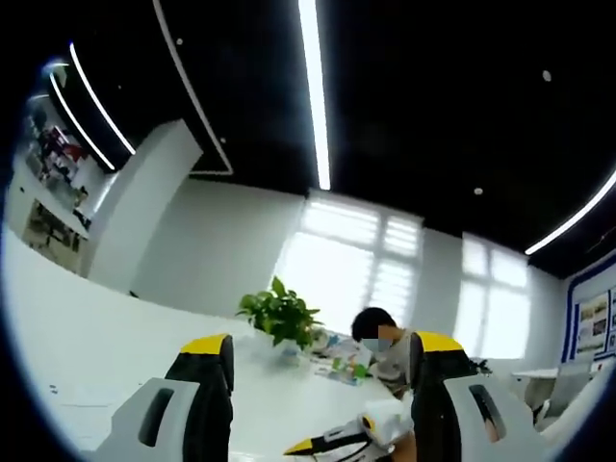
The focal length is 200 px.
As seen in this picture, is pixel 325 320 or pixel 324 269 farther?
pixel 324 269

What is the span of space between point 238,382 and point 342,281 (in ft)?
6.674

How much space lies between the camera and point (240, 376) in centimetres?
47.7

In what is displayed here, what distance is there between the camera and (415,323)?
2.089 meters

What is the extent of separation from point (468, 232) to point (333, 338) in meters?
2.589

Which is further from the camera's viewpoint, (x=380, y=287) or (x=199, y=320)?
(x=380, y=287)

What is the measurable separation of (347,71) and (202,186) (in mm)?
2996

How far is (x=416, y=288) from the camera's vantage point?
89.47 inches

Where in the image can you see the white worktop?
(96,337)

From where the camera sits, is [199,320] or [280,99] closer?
[199,320]

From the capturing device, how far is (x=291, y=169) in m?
2.847

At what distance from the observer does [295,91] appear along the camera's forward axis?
169.8 centimetres

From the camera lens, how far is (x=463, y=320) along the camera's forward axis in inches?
79.06

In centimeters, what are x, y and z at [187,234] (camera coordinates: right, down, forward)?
(-204.0, -14.2, 270.4)

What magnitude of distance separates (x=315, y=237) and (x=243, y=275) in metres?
1.044

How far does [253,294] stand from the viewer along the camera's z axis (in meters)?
2.322

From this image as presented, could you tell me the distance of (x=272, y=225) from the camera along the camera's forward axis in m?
2.717

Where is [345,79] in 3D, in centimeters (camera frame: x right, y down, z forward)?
(25.5, -157.4, 147.9)

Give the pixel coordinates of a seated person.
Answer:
[380, 342]

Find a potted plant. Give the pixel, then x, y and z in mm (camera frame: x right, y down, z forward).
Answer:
(279, 316), at (-160, 300, 795)
